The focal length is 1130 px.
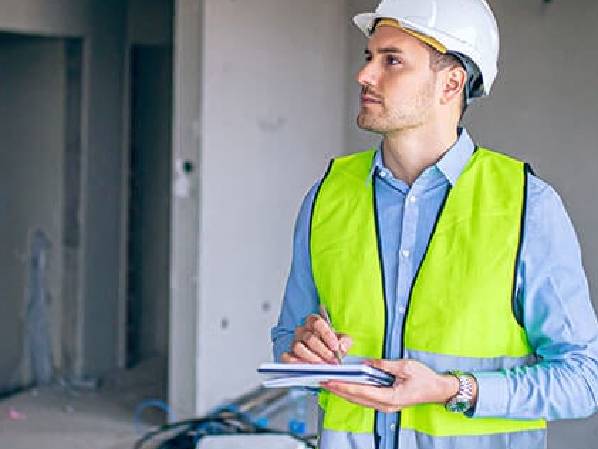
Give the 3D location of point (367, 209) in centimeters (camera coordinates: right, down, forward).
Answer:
(12, -3, 207)

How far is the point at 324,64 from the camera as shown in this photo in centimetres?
723

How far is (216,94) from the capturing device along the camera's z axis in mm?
5694

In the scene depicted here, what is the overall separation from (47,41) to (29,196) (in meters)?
0.94

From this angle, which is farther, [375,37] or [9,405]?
[9,405]

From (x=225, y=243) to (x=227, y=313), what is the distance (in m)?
0.38

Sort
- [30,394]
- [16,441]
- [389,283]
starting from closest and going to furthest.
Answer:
[389,283], [16,441], [30,394]

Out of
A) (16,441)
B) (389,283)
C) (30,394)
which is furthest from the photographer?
(30,394)

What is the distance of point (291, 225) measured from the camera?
681 cm

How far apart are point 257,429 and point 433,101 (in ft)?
10.5

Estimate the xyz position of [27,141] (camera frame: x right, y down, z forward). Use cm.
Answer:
(-164, -50, 677)

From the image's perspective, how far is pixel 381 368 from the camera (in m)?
1.81

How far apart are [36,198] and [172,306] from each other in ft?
5.01

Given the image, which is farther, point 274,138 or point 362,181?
point 274,138

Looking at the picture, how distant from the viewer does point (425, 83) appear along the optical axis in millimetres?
2031

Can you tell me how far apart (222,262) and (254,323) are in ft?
1.94

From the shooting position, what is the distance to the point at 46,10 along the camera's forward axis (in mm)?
6081

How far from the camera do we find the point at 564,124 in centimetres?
723

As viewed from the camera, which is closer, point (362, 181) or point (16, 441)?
point (362, 181)

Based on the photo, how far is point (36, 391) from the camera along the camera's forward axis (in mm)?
6419

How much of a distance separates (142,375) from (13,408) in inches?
39.8

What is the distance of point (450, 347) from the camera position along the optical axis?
1.90 meters

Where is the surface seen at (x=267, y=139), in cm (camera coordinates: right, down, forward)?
(-18, -48, 636)
